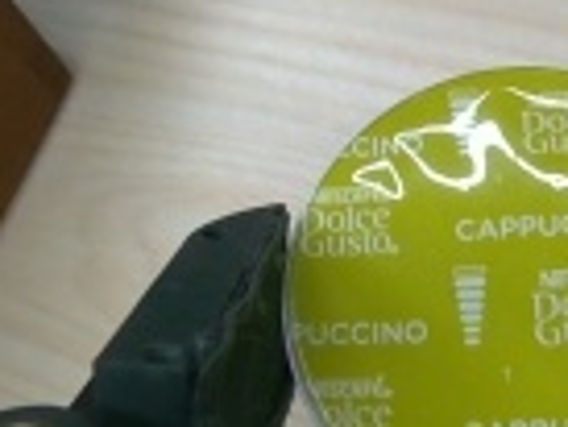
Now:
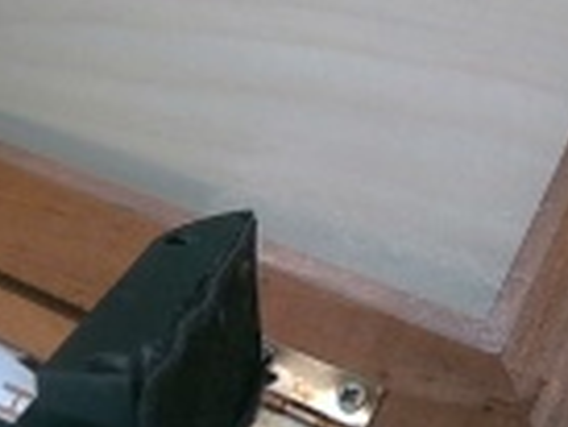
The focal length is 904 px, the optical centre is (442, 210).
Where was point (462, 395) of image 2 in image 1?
out of view
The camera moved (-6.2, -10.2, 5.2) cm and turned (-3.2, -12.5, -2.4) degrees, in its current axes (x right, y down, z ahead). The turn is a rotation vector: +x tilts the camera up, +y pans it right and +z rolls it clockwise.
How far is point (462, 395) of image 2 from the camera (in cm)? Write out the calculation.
In image 1: out of view, so can't triangulate
Estimated depth ~ 12.3 cm
